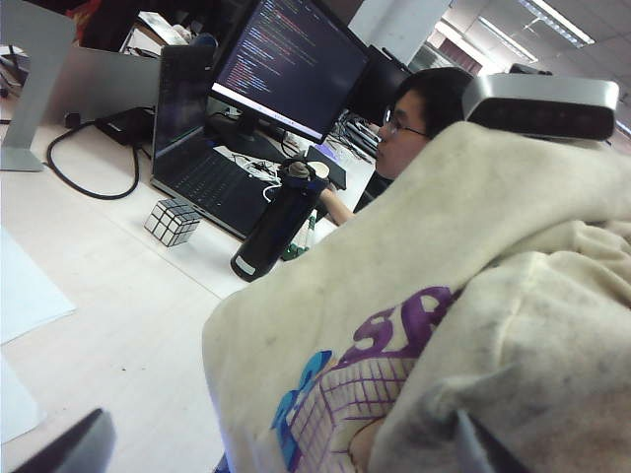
Not the pixel distance, the real one: how far is the bag at (x=444, y=297) from the silver cube at (x=173, y=222)?
A. 1.188 m
B. 0.696 m
C. 0.239 m
D. 0.408 m
B. 0.696 m
Quick check: width of the silver cube?
A. 0.037 m
B. 0.018 m
C. 0.077 m
C. 0.077 m
In this image, which is closer: the bag or the dark flask?
A. the dark flask
B. the bag
B. the bag
